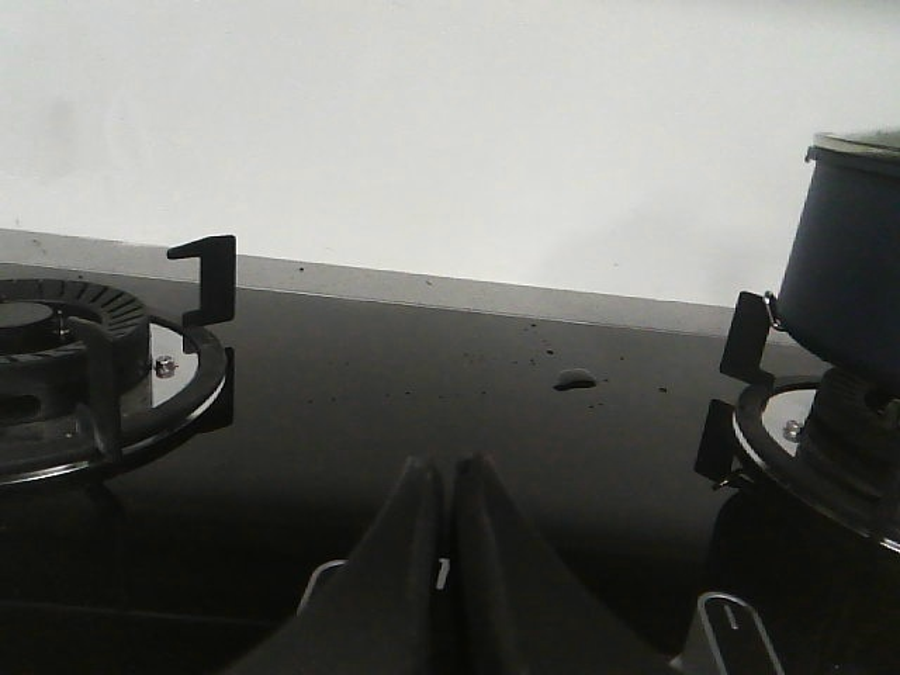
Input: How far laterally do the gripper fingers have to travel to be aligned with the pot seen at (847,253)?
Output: Right by 16.6 centimetres
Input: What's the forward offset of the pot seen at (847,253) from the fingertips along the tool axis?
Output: 17.8 centimetres
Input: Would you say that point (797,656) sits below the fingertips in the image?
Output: Yes
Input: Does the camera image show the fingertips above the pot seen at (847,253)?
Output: No
